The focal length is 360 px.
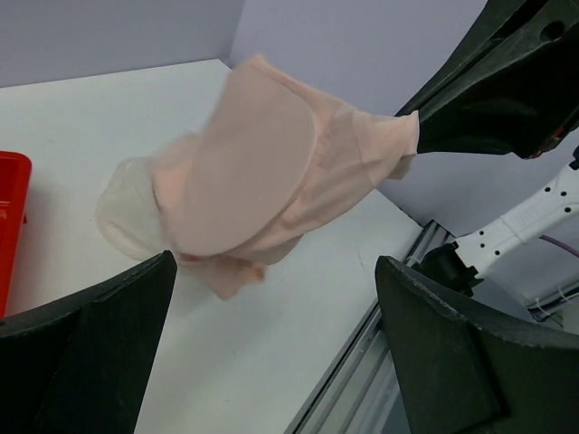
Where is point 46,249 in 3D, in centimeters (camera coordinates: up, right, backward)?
(-3.8, -31.1, -45.2)

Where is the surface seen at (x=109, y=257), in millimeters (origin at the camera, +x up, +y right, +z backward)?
(-51, -244, -479)

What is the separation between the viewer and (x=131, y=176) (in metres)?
0.550

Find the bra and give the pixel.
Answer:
(272,173)

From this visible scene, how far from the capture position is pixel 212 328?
0.474m

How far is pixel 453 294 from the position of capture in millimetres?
100

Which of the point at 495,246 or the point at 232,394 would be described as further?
the point at 495,246

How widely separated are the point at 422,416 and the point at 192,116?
749 millimetres

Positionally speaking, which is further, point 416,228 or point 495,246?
point 416,228

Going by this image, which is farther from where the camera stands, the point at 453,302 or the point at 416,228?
the point at 416,228

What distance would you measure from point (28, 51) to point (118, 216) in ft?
1.125

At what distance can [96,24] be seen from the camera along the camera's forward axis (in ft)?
2.120

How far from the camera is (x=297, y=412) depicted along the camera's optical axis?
44.8cm

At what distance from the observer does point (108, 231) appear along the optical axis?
19.63 inches

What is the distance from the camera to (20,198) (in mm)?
398

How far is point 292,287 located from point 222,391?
196 millimetres

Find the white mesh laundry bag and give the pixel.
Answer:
(116, 211)

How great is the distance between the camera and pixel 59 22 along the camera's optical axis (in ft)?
1.949

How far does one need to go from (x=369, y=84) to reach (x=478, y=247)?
0.467 meters
